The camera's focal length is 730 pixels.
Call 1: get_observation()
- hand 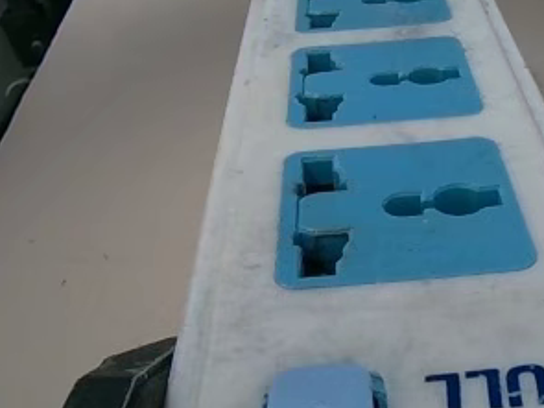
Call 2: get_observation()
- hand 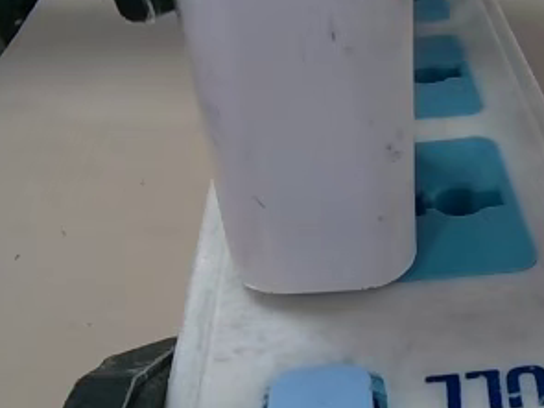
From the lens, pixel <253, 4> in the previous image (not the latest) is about 0.168 meters away.
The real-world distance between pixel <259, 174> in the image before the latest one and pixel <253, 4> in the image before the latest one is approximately 0.071 meters.
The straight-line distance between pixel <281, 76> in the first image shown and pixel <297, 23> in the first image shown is 0.024 meters.
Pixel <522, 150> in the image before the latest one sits 0.107 meters from the camera.
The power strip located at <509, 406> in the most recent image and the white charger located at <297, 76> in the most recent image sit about 0.039 meters from each other.
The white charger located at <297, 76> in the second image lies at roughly 0.075 meters from the camera.
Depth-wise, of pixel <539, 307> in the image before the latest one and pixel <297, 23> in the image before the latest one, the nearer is pixel <539, 307> in the image before the latest one.
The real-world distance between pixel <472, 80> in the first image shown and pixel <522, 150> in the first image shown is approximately 0.024 meters.
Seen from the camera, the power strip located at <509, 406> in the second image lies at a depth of 0.069 meters.
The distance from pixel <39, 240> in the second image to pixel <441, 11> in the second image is 0.105 meters.
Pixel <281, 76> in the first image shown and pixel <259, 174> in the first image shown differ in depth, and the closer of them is pixel <259, 174> in the first image shown.
